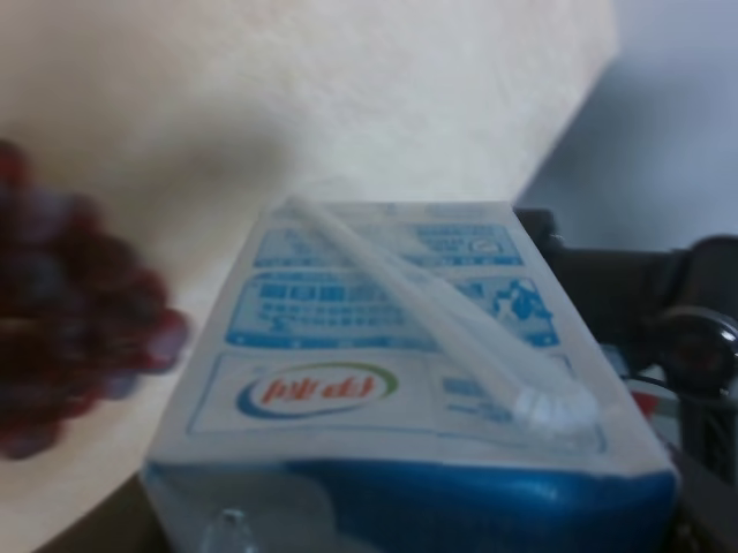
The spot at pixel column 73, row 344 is 42 mm above the work surface.
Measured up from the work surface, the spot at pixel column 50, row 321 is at 47 mm.
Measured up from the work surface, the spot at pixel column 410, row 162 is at 0 mm.
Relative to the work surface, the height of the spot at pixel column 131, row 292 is 49 mm.
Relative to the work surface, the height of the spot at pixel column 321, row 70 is 0 mm.
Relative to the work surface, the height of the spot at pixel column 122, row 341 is 45 mm.
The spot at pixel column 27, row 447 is 24 mm above the work surface.
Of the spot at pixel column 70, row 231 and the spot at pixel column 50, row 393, the spot at pixel column 50, row 393 is lower.
